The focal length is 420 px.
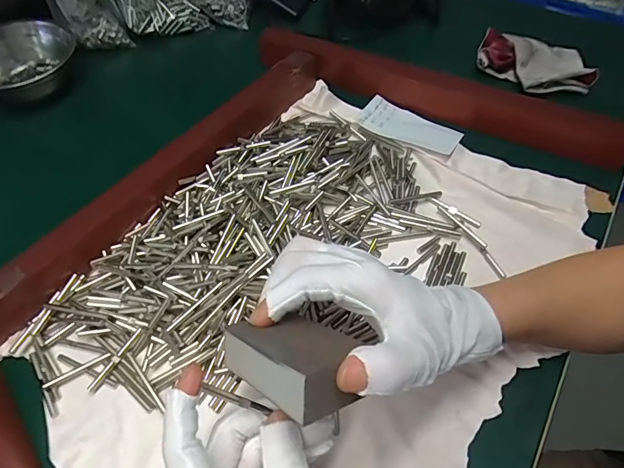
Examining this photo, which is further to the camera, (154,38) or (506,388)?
(154,38)

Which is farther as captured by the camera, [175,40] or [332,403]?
[175,40]

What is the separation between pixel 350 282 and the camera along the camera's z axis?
22.5cm

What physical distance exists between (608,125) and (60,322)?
500mm

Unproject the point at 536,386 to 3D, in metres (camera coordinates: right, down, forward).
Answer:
(0.157, 0.107, 0.305)

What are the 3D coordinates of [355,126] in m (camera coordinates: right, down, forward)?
(0.045, -0.113, 0.445)

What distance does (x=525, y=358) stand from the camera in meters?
0.312

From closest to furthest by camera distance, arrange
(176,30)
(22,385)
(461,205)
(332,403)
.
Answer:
(332,403), (22,385), (461,205), (176,30)

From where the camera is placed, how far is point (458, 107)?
0.434 metres

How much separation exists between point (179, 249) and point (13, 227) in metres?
0.195

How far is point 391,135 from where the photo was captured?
432 mm

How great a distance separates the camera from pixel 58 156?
42.3 cm

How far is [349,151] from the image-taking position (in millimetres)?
424

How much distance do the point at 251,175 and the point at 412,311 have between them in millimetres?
218

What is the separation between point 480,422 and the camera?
28.8cm

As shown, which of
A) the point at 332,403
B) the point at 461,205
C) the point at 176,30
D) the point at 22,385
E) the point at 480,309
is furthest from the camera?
the point at 176,30

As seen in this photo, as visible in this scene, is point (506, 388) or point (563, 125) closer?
point (506, 388)

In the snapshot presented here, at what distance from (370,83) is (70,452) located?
1.412ft

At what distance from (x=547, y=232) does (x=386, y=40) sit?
339mm

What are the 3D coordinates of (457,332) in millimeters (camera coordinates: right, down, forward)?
(84, 57, 248)

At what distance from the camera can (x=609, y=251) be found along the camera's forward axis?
12.42 inches

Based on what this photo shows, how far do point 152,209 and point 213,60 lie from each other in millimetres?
310

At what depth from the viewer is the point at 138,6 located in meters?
0.521
